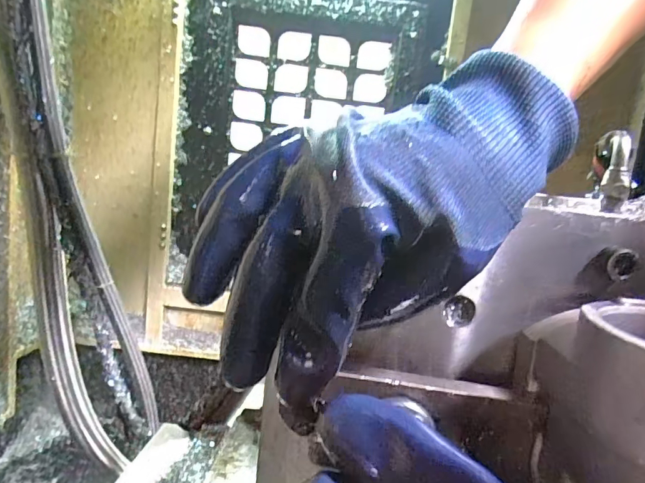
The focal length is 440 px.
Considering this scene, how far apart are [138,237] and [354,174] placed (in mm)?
1160

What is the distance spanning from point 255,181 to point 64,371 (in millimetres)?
736

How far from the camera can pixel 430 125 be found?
6.24 inches

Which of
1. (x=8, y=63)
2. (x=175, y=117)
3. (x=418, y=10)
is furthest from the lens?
(x=175, y=117)

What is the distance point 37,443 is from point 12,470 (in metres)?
0.071

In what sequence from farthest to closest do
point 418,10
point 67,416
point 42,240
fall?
point 418,10
point 67,416
point 42,240

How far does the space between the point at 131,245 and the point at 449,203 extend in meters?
1.183

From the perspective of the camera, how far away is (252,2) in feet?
3.382

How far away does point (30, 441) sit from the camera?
3.769 ft

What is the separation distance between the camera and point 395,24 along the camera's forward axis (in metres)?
1.053

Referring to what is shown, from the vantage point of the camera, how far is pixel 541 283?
21.2cm

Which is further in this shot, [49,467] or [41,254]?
[49,467]

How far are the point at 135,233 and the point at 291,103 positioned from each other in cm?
53.1

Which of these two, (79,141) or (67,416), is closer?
(67,416)

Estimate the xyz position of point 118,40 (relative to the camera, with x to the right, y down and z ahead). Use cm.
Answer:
(-47.6, -47.4, 107.6)

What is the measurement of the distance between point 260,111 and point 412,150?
3.321 ft

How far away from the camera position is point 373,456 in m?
0.127

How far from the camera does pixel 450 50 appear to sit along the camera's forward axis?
3.479 feet

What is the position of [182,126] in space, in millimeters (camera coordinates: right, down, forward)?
(-342, -284, 1117)

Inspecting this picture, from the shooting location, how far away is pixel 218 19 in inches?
41.95

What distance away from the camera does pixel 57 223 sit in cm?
68.4

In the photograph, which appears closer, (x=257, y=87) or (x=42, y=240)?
(x=42, y=240)

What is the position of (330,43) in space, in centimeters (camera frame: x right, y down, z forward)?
(2.2, -47.4, 104.9)
